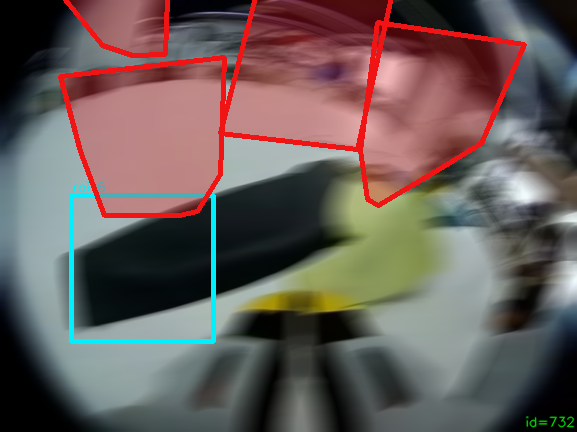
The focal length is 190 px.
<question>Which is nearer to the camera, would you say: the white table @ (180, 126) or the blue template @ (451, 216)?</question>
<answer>The white table, I think.</answer>
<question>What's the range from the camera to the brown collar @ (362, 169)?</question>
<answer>Around 381 mm.</answer>
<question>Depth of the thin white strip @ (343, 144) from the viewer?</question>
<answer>That's 462 mm.</answer>
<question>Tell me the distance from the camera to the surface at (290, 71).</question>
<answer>Looks like 1946 mm.</answer>
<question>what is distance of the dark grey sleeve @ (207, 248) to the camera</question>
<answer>Estimated at 166 mm.</answer>
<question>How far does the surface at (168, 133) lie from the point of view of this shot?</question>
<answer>About 284 mm.</answer>
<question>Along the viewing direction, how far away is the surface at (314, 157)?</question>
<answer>Its depth is about 363 mm.</answer>
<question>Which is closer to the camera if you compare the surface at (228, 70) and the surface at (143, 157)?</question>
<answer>Going with the surface at (143, 157).</answer>
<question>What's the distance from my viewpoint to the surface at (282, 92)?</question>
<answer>743 mm from the camera.</answer>
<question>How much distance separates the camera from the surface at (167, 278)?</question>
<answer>It's about 130 mm away.</answer>
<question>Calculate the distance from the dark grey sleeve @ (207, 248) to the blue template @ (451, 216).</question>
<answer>Straight line: 581 mm.</answer>
